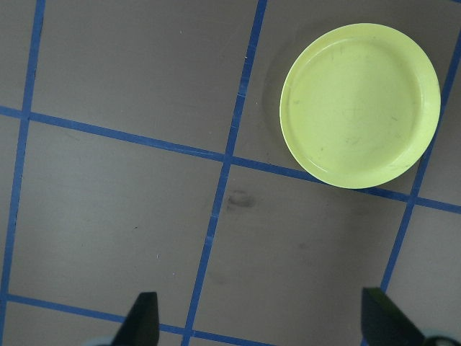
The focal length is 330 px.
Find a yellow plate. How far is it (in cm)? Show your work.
Location: (361, 100)
Endpoints: (360, 24), (360, 187)
Apparent size = 187 − 24 = 163 px
Physical size ≈ 18.6 cm
Distance = focal length × physical size ÷ apparent size = 330 × 18.6 ÷ 163 = 37.7 cm
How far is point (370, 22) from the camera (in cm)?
38.1
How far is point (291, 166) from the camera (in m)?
0.41
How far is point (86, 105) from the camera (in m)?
0.39
